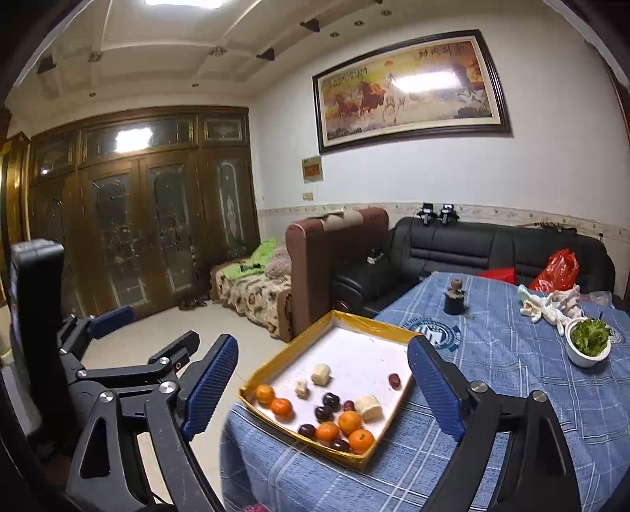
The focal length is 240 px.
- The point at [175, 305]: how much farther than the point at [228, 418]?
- 238 cm.
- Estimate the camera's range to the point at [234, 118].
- 291 cm.
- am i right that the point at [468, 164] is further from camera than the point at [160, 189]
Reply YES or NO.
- NO.
